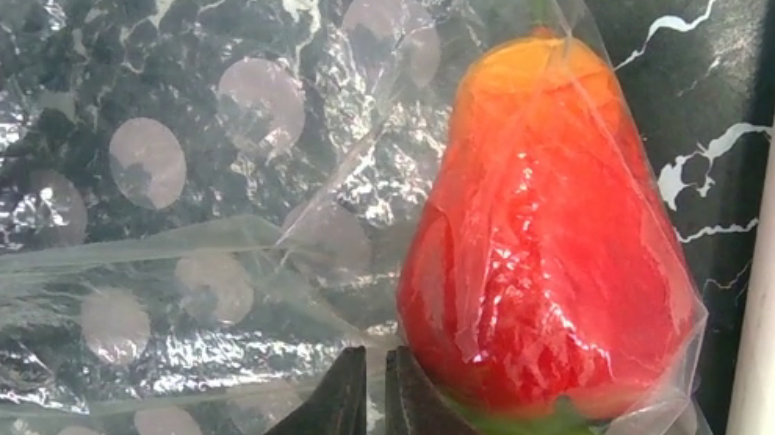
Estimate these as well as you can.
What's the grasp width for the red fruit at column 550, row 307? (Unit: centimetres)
About 5.4 centimetres.
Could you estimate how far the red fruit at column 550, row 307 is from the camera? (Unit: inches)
Depth: 4.8 inches.
